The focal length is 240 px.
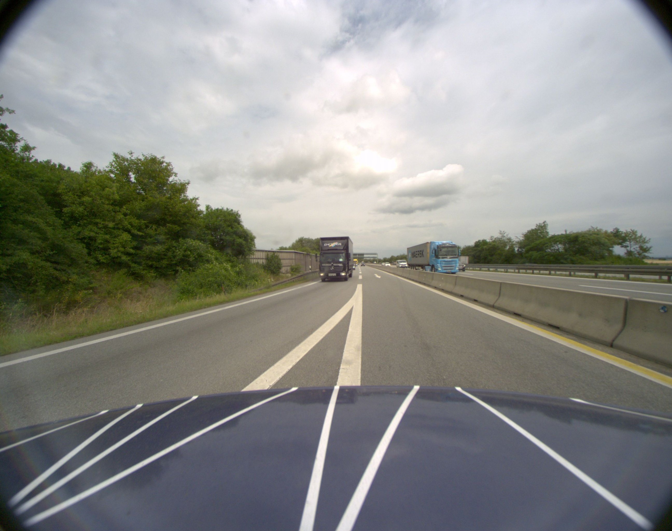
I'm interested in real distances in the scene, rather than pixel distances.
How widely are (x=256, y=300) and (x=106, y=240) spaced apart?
23.3 ft

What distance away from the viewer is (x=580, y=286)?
516 inches

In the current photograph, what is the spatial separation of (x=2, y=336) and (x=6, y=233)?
11.3ft

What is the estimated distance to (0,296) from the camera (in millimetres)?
7386

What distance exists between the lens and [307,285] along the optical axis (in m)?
18.1

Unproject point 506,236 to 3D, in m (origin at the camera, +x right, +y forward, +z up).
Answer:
(56.54, 78.85, 10.48)

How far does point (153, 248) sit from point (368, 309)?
12186 mm

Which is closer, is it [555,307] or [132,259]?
[555,307]

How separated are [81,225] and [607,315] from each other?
58.9 ft

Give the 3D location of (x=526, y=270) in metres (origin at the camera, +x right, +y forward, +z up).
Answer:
(18.82, 23.53, -0.23)

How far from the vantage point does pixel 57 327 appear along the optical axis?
24.6 feet

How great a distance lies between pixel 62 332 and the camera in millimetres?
6789

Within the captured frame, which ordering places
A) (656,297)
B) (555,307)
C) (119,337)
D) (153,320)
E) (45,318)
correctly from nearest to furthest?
(555,307) → (119,337) → (153,320) → (45,318) → (656,297)

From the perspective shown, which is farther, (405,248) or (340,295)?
(405,248)

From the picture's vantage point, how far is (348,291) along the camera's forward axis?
13414 millimetres

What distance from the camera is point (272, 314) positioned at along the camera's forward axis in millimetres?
7982

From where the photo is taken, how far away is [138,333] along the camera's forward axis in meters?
6.18

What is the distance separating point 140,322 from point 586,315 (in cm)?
1090

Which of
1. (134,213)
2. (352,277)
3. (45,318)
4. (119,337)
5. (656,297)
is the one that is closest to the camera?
(119,337)

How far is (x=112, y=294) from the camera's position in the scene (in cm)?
1020

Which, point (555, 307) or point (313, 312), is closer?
point (555, 307)

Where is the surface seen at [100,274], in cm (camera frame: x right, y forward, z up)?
(-1131, 1130, -30)

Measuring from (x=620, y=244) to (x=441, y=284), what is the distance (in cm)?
6325
